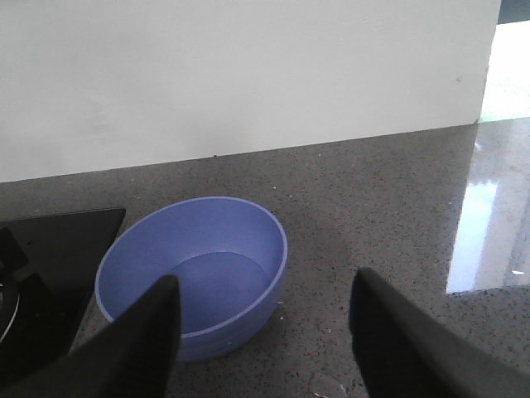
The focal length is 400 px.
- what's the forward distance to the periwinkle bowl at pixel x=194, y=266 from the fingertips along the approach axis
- Ignoring sideways offset, the periwinkle bowl at pixel x=194, y=266 is ahead of the fingertips along the gripper's pointing direction by 10 in.
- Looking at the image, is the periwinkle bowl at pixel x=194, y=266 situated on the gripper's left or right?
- To center on the periwinkle bowl at pixel x=194, y=266, the arm must translate left.
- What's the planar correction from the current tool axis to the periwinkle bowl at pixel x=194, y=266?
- In the tool frame, pointing the fingers straight at the periwinkle bowl at pixel x=194, y=266 calls for a shift of 3 in to the left and 5 in down.
